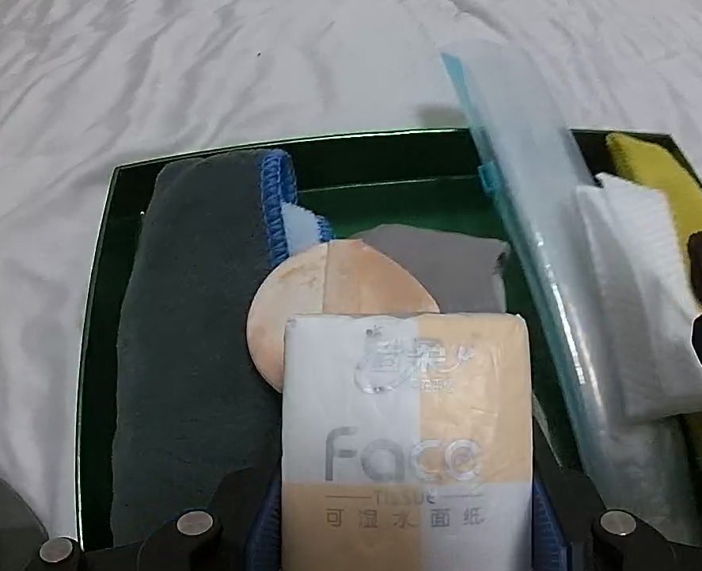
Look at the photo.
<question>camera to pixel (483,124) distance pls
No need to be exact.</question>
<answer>8 inches.</answer>
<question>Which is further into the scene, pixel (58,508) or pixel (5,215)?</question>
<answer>Pixel (5,215).</answer>
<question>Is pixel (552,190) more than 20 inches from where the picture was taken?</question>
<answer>Nope.</answer>
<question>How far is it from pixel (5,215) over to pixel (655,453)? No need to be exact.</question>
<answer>12 inches.</answer>
